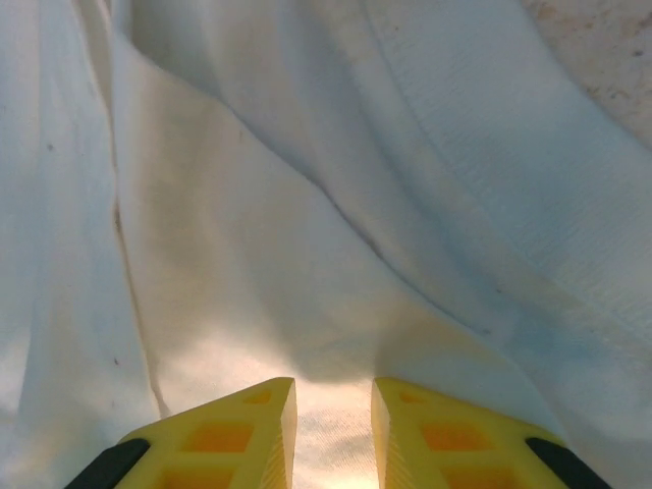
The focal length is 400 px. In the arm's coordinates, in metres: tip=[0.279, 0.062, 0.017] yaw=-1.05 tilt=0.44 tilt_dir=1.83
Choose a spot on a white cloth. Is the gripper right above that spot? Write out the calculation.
White cloth: pixel (365, 188)
Going straight down, the gripper lands at: (343, 381)
Gap right in the picture ≈ 0.005 m
Gap up in the picture ≈ 0.048 m
Picture right, in the arm's axes = (cos(yaw), sin(yaw)) = (cos(-1.05), sin(-1.05)) = (0.498, -0.867)
Picture up, in the arm's axes = (-sin(yaw), cos(yaw)) = (0.867, 0.498)
Move = gap right × picture right + gap up × picture up = 0.005 × (0.498, -0.867) + 0.048 × (0.867, 0.498) = (0.044, 0.020) m
New position = tip + move = (0.279, 0.062) + (0.044, 0.020) = (0.323, 0.082) m
Distance to move = √(0.044² + 0.020²) = 0.048 m
Lined up (within 0.02 m)? 0.048 ≥ 0.02, so no
